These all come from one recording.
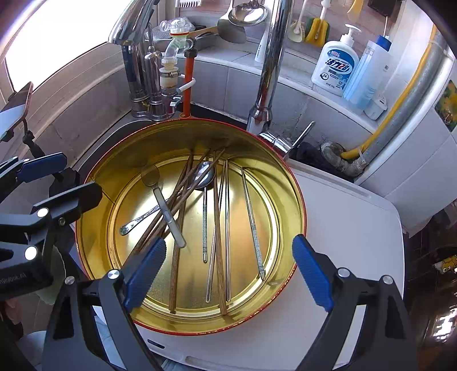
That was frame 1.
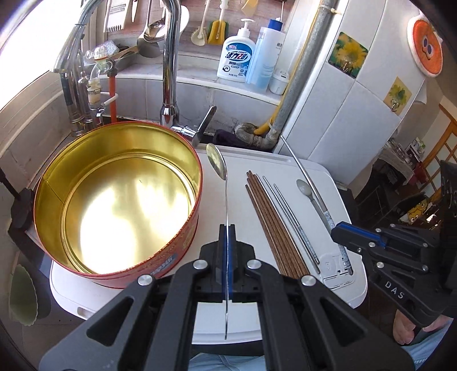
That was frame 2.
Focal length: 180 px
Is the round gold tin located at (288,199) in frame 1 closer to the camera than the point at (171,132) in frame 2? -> Yep
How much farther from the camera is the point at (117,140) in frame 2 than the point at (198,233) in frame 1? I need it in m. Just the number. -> 0.057
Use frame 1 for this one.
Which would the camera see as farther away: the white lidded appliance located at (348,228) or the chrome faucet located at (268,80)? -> white lidded appliance
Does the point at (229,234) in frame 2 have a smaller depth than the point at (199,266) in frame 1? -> Yep
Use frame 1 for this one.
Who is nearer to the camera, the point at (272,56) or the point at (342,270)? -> point at (342,270)
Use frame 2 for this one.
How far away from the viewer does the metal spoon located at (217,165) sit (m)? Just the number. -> 0.177
